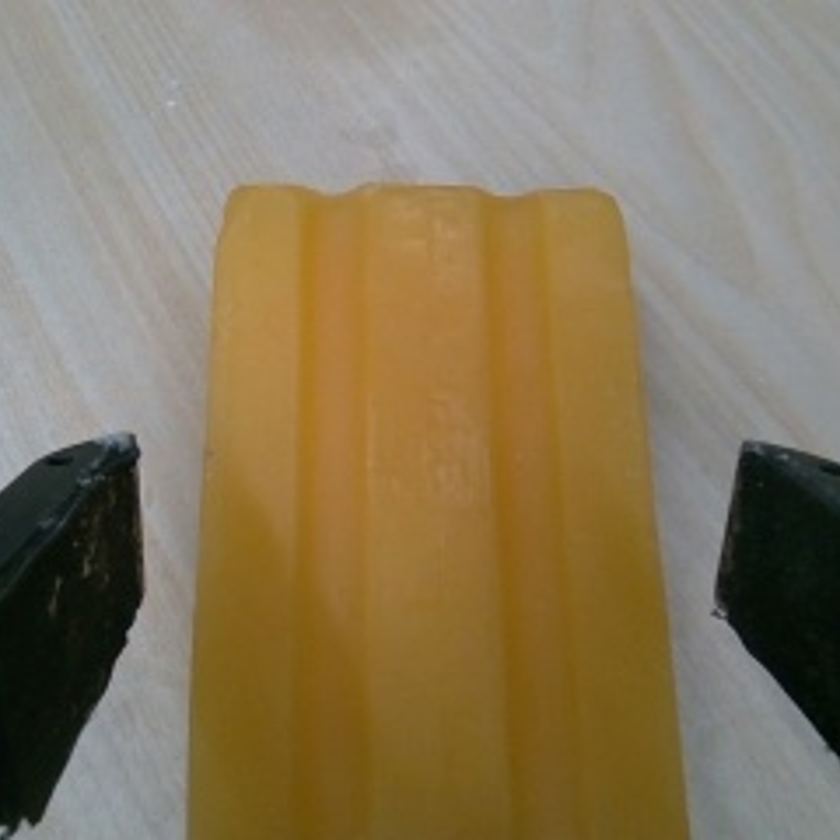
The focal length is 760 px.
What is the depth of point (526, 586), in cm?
11.3
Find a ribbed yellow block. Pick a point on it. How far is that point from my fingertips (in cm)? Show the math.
Where the fingertips would meet: at (416, 463), depth ≈ 11.2 cm
Ribbed yellow block: at (432, 656), depth ≈ 10.9 cm
Forward = object depth − fingertip depth = 10.9 − 11.2 = -0.3 cm
Right of the fingertips ≈ 0.2 cm
Down from the fingertips ≈ 2.7 cm
Distance = √(forward² + right² + down²) = √((-0.3)² + 0.2² + 2.7²) = 2.7 cm
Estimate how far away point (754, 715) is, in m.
0.137
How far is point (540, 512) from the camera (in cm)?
11.6
